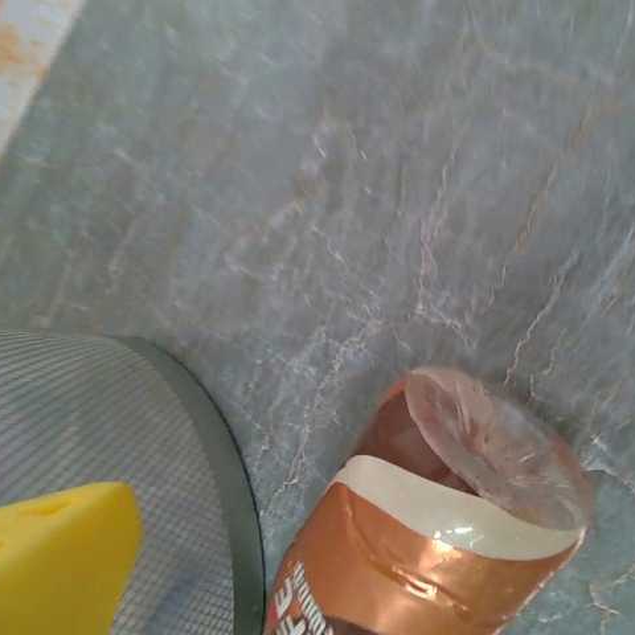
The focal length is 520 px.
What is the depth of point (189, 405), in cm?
21.3
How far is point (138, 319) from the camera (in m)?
0.257
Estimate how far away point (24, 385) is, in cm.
16.5
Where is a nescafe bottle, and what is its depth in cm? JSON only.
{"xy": [458, 506], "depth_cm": 10.4}
